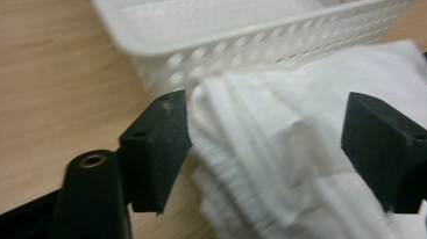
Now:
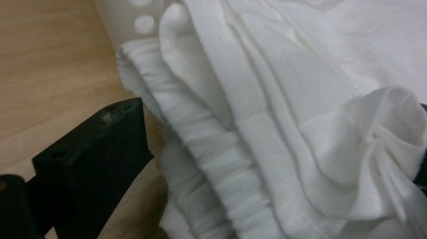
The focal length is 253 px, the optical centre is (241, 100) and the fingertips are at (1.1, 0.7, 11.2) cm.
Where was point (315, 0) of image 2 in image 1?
[287, 64]
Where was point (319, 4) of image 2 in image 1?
[289, 66]
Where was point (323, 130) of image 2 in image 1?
[284, 150]
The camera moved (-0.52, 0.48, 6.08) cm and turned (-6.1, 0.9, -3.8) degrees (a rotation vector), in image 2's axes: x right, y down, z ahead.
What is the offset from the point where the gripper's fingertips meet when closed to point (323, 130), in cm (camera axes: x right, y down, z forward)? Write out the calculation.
Same point in image 1: (284, 150)
Lens distortion: small
Without the rotation = (284, 150) rotated by (6.1, -0.9, 3.8) degrees = (277, 125)
Shift in x = 277 - 323 = -46 px
Pixels from centre = 277 - 241 = 36 px
Depth = (focal length * move right - pixels from centre * move ahead) / shift = (253 * (-0.52) - 36 * 6.08) / (-46) = (-131.56 - 218.88) / (-46) = -350.44 / (-46) = 7.6 cm
Right of the camera = (x - centre x) * depth / focal length = (323 - 241) * 7.6 / 253 = 2.5 cm
Down from the camera = (y - centre y) * depth / focal length = (130 - 100) * 7.6 / 253 = 0.9 cm
Offset = (right, down, depth) - fingertips = (2.5, 0.9, 7.6) - (1.1, 0.7, 11.2) = (1.4, 0.2, -3.6) cm
Is that point where the fingertips would close? maybe
